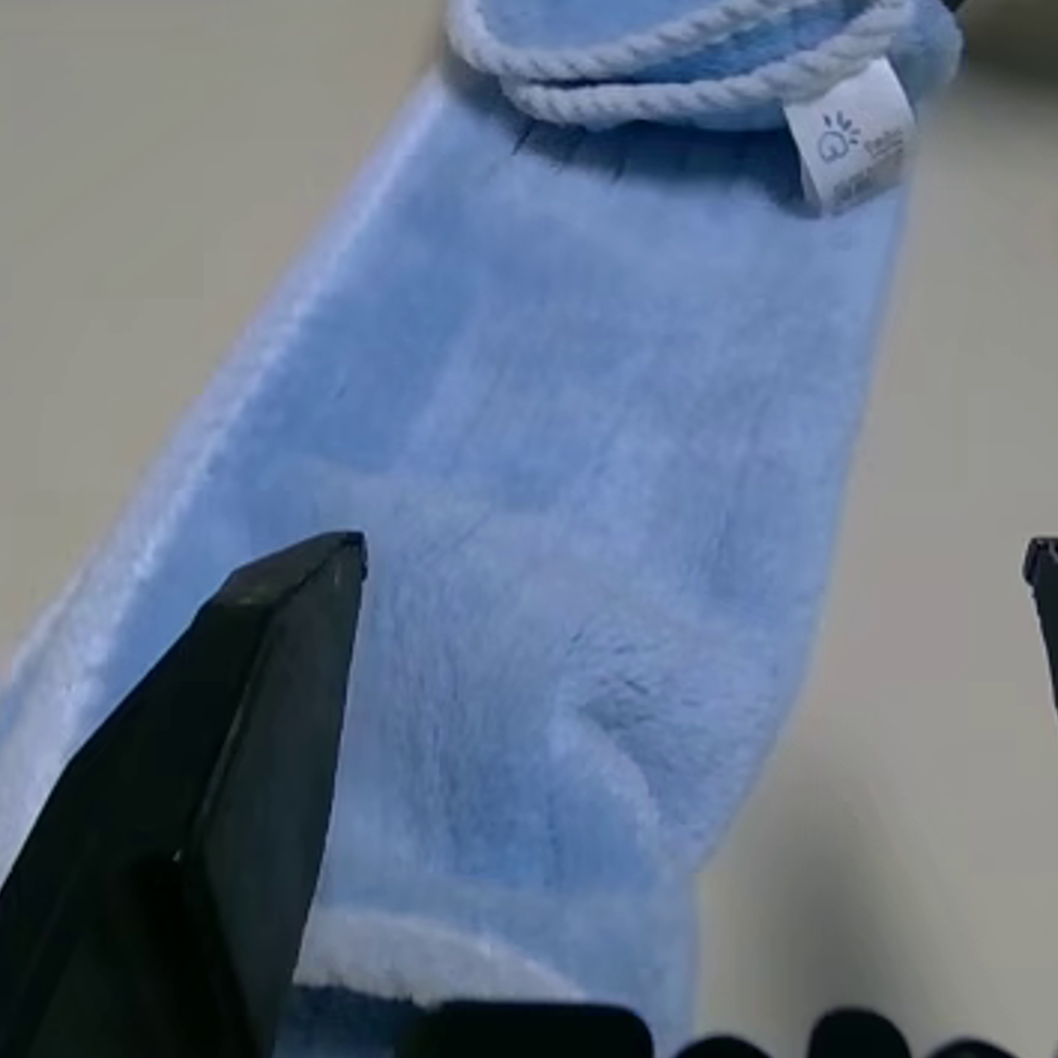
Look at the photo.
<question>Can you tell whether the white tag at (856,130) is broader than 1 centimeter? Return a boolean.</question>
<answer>True</answer>
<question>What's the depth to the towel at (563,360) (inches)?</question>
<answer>Roughly 8.5 inches.</answer>
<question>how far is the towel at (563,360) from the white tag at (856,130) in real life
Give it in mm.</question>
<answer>Roughly 75 millimeters.</answer>
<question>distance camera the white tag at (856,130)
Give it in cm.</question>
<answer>Roughly 23.1 centimeters.</answer>
